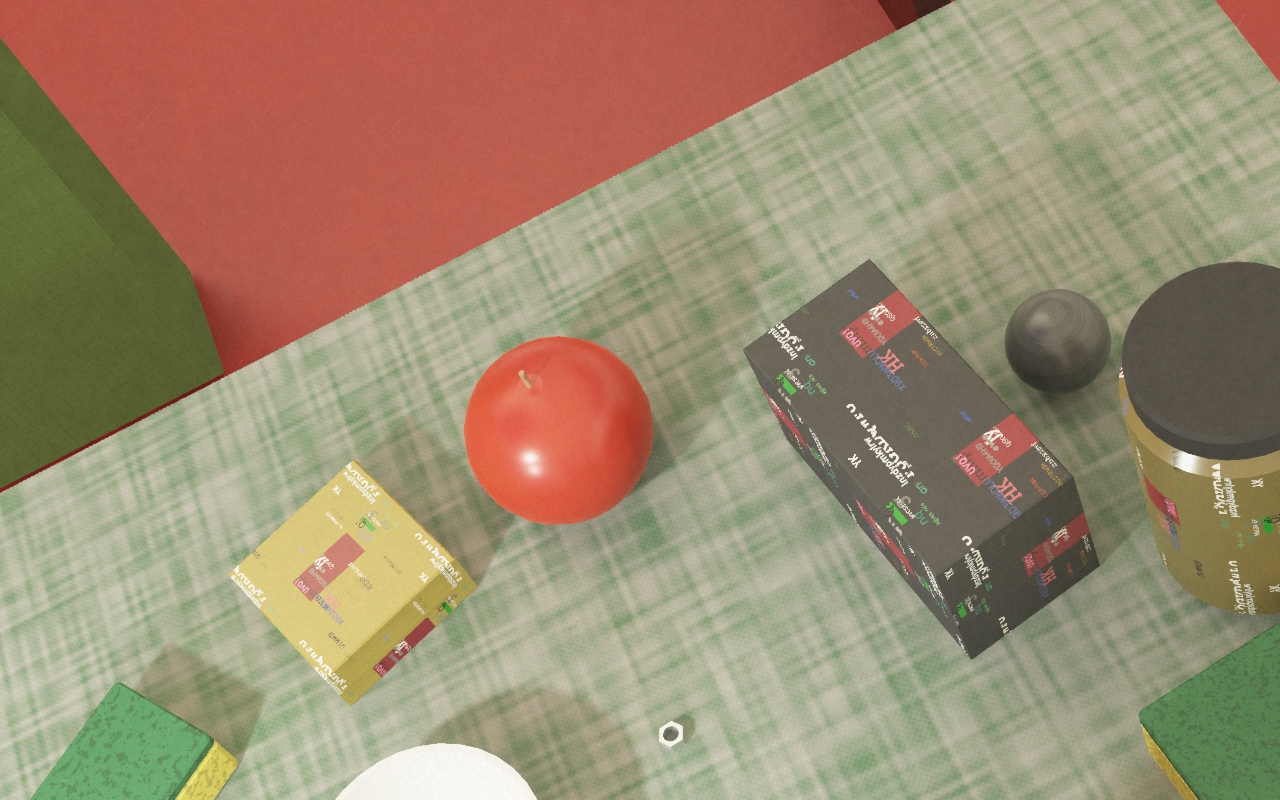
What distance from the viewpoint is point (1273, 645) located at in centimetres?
83.3

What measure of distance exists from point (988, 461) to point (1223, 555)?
3.59 inches

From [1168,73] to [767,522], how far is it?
271mm

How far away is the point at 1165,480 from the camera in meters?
0.810

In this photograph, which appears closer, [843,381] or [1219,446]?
[1219,446]

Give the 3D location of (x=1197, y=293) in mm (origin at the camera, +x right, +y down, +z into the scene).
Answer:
(193, -37, 803)

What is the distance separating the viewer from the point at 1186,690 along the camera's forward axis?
2.735 ft

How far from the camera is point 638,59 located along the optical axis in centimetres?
214.2

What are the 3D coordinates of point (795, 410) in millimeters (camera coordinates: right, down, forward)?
(60, 4, 899)

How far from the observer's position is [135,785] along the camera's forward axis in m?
0.953

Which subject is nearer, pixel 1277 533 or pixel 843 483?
pixel 1277 533

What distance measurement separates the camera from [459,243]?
6.861ft

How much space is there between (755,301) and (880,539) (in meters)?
0.152

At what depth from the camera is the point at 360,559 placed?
980 millimetres

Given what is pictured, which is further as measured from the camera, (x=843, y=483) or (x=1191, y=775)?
(x=843, y=483)

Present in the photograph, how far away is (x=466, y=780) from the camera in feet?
3.013

